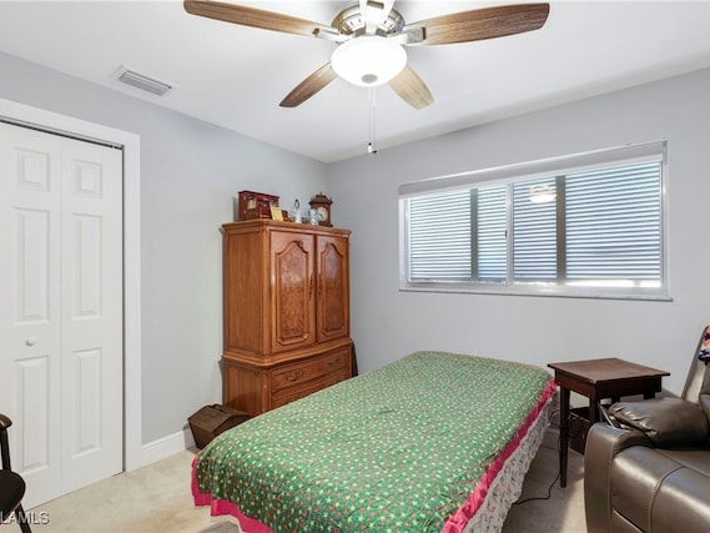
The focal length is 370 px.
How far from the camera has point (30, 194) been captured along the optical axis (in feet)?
6.96

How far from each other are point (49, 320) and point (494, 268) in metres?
3.13

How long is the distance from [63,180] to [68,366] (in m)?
1.12

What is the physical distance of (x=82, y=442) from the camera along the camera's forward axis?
2315 mm

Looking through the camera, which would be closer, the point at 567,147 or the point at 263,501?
the point at 263,501

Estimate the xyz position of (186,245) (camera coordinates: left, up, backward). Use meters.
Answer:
(1.28, 0.16, -2.83)

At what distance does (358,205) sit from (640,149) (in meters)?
2.37

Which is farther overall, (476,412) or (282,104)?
(282,104)

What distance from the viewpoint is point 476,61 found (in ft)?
6.84

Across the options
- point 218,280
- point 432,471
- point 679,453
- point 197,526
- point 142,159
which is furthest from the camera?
point 218,280

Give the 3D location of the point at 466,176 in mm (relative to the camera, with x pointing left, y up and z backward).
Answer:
(-965, 779, -3171)

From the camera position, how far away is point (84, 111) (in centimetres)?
231

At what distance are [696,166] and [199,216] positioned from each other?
3383 millimetres

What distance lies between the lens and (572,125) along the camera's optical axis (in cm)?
262

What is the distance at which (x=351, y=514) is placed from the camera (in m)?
1.09

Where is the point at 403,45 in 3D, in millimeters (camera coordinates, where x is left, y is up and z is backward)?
(-226, 1021, -1697)

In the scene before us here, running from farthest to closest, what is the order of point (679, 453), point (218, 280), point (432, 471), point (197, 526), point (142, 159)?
point (218, 280) > point (142, 159) > point (197, 526) > point (679, 453) > point (432, 471)

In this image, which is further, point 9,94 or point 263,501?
point 9,94

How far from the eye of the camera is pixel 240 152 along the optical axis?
3.21 metres

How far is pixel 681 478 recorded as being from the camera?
4.44 ft

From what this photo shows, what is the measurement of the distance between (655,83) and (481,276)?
5.72 ft

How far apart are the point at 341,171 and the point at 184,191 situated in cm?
172

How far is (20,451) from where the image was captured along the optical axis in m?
2.08
